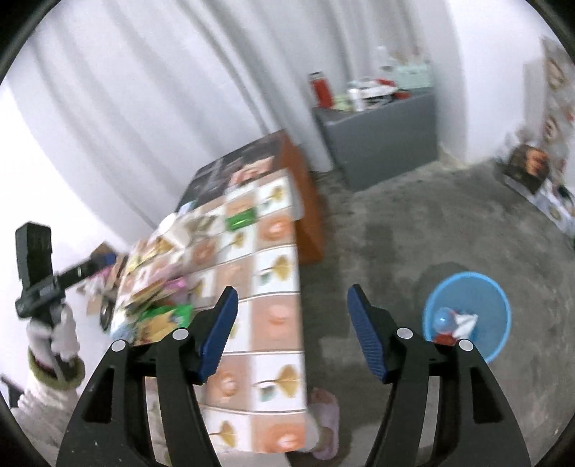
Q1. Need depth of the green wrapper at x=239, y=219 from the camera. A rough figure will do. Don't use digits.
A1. forty-nine centimetres

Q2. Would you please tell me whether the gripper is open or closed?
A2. The gripper is open.

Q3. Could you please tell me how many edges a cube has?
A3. Twelve edges

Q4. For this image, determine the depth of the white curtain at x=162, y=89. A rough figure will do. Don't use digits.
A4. seventy-nine centimetres

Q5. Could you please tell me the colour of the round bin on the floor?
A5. Light blue

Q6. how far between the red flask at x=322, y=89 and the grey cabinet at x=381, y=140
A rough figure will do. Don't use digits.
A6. thirty-seven centimetres

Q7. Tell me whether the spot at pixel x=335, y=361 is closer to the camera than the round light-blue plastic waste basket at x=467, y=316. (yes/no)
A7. no

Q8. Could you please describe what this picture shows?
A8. A gripper is held above a grey floor in a room with a cluttered table covered in a patterned cloth, a round bin with some rubbish in it, and a grey cabinet with items on top against the far wall.

